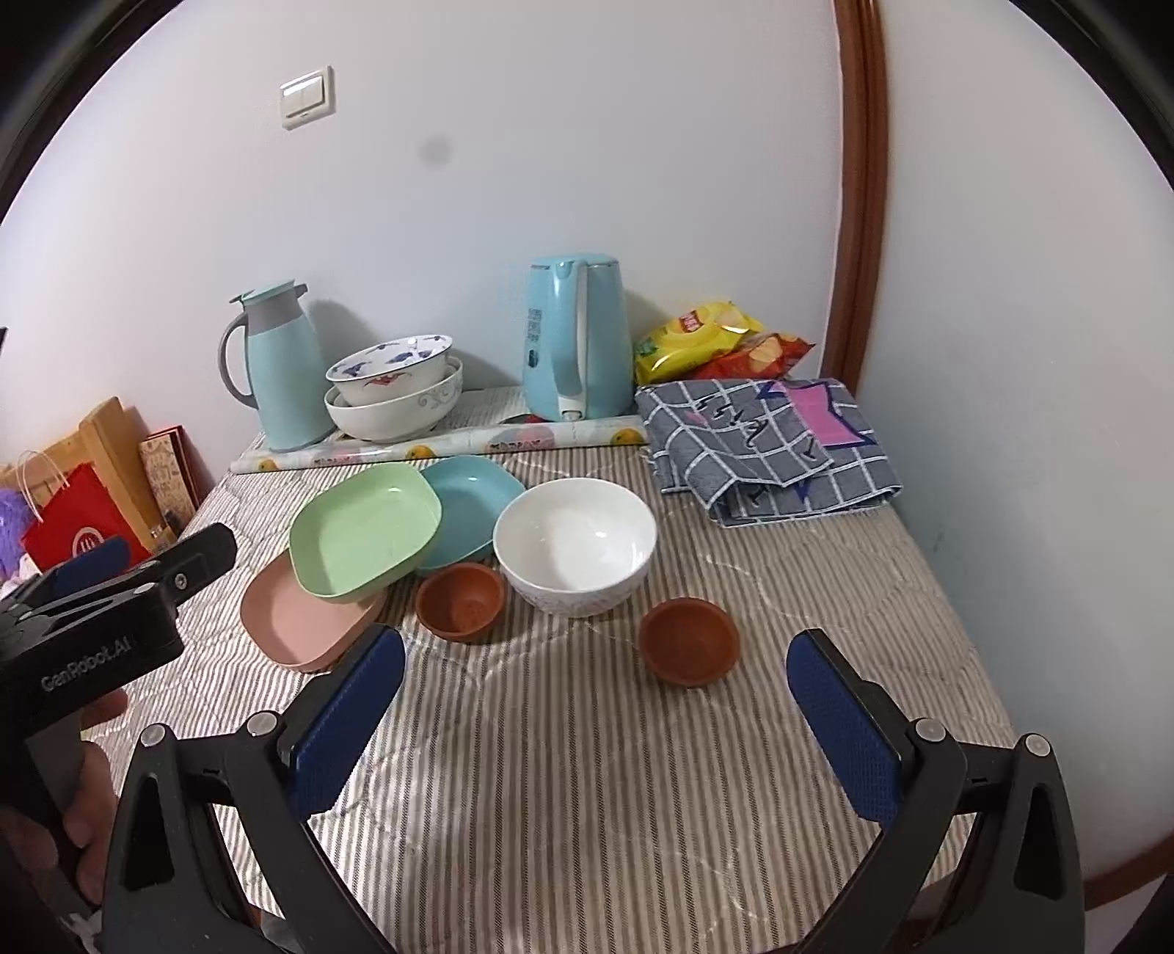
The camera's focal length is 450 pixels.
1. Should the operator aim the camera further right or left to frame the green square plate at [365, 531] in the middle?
left
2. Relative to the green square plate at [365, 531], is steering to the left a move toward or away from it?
toward
